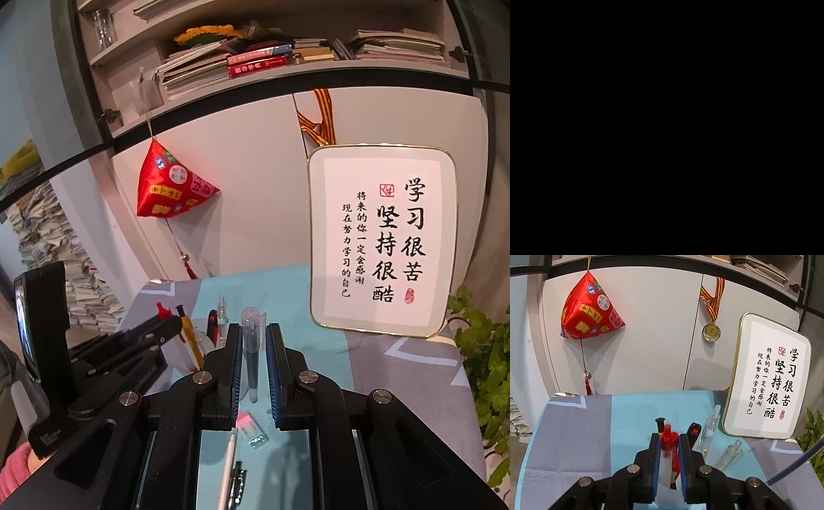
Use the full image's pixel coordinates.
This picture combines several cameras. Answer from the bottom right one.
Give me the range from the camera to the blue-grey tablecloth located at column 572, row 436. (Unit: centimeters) About 23.9 centimeters.
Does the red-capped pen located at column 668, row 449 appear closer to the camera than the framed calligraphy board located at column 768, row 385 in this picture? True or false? True.
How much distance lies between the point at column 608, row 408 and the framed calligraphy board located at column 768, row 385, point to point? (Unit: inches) About 12.9 inches.
